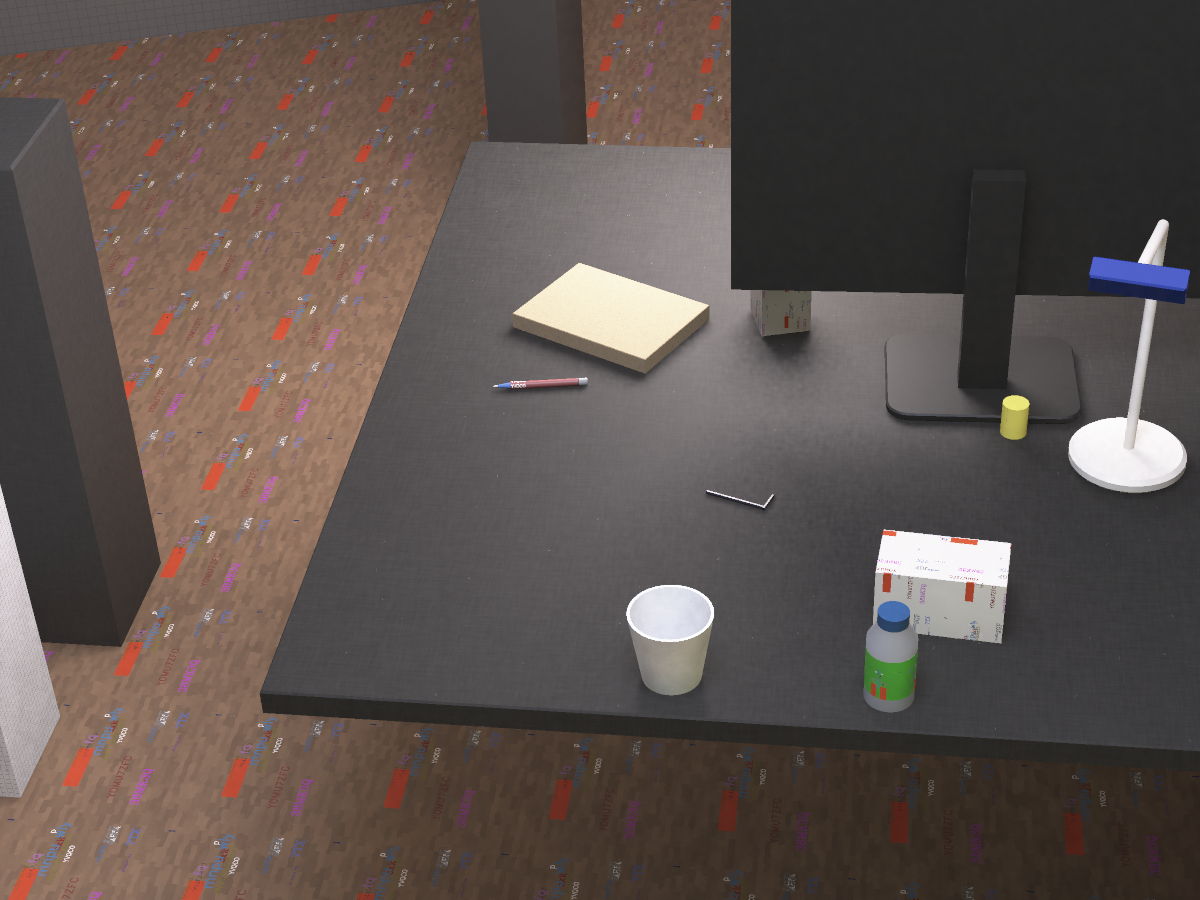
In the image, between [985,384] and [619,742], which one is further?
[619,742]

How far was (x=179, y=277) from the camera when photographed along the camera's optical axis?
4070mm

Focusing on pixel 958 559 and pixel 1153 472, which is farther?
pixel 1153 472

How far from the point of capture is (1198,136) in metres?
2.21

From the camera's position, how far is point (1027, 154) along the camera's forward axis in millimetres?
2238

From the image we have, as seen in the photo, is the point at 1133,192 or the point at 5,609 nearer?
the point at 1133,192

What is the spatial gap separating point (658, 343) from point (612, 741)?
0.74 meters

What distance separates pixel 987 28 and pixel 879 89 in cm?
12.9

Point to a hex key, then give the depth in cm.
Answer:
(742, 501), 224.5 cm

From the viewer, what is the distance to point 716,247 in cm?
268.9

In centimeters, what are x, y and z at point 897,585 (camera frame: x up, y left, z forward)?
(-13.3, -29.1, 203.4)

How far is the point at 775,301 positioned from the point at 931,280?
0.22 metres

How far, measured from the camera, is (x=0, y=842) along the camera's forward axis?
2.86 metres

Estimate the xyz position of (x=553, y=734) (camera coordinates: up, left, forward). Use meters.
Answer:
(-0.409, 0.067, 2.990)

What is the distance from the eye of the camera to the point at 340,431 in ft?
11.89

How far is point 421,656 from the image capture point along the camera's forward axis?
6.776ft

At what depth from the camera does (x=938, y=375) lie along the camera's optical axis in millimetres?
2414

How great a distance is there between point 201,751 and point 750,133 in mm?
1297

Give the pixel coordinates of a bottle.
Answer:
(891, 659)
